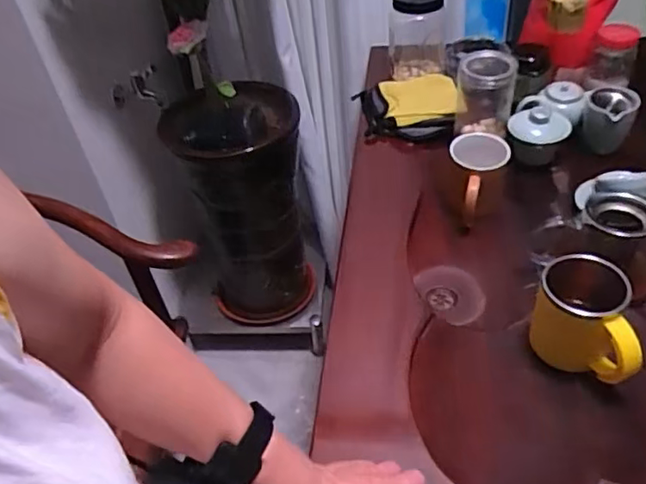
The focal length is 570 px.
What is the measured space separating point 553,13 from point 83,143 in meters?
0.906

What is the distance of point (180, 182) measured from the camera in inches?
46.27

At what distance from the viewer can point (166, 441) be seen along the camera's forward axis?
0.406 m

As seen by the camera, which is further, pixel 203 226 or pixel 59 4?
pixel 203 226

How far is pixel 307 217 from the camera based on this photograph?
5.393 feet

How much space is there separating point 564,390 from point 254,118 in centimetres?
81.2

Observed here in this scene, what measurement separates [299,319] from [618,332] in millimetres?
996

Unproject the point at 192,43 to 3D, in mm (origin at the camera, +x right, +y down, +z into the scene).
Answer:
(-234, -356, 1026)

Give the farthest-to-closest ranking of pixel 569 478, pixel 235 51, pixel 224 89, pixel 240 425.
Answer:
1. pixel 235 51
2. pixel 224 89
3. pixel 569 478
4. pixel 240 425

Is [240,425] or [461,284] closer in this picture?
[240,425]

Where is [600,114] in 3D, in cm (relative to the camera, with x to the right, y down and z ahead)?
(41.4, -19.1, 85.2)

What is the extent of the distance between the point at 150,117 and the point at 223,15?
0.270 metres

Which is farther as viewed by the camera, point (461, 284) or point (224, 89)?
point (224, 89)

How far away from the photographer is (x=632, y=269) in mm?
692

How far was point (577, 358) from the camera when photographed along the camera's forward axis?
627 millimetres

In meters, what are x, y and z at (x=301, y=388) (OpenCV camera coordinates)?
(-0.062, 0.416, 1.620)

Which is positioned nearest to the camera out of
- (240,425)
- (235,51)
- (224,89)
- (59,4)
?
(240,425)

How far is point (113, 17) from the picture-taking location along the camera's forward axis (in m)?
1.164

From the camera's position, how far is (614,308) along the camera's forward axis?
562 millimetres

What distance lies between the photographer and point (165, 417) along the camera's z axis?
39.7cm

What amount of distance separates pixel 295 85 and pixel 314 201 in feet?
1.067

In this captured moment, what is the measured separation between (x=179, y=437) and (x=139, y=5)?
98.4 centimetres

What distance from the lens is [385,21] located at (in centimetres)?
123.1
